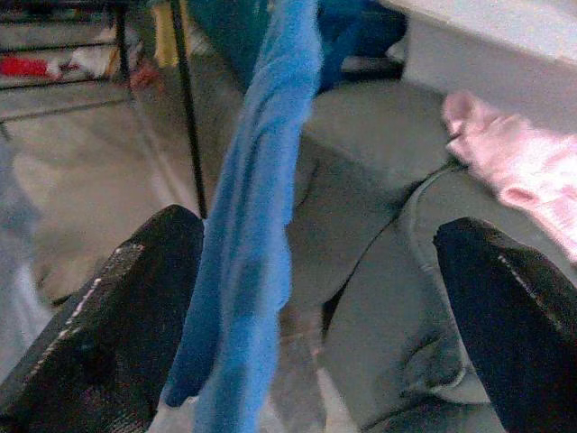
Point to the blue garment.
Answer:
[257, 226]

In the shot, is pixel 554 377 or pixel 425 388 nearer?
pixel 554 377

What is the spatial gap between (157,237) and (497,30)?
49.4cm

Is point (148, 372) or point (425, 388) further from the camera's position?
point (425, 388)

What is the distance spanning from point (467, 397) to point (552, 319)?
1.292 feet

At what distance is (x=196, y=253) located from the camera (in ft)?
0.30

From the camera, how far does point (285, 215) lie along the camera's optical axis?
0.390ft

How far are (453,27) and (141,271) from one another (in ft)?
1.72

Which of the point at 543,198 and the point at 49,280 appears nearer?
the point at 543,198

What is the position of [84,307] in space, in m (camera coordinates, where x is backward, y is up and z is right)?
(-0.061, -0.016, -0.034)

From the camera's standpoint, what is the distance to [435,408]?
0.43 meters

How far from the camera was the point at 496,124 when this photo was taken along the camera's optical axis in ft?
1.48

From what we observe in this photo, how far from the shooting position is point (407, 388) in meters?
0.48

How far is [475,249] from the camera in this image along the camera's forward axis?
0.269 ft

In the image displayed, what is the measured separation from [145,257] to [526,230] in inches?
16.23

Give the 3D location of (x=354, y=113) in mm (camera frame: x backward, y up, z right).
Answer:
(-504, 135, 92)

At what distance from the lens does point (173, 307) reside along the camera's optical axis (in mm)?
78

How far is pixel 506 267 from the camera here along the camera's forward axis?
0.236 ft
